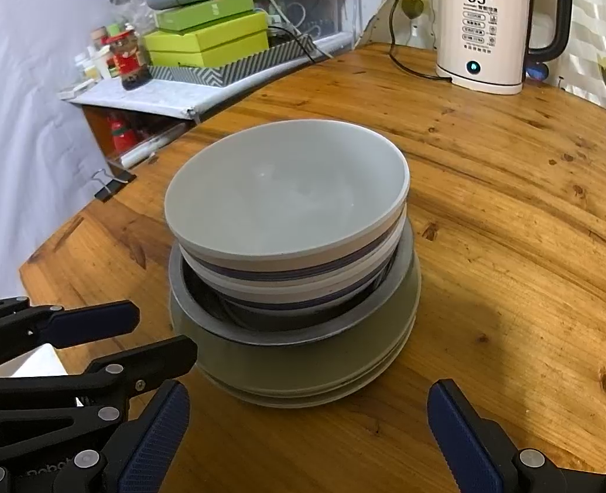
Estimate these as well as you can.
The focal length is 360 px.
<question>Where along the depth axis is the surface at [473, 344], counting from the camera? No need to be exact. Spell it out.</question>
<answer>One hundred ninety-five millimetres</answer>
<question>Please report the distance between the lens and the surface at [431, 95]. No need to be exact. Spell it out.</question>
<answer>Four hundred forty-seven millimetres</answer>
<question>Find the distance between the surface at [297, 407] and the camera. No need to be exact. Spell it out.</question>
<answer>One hundred seventy-one millimetres</answer>
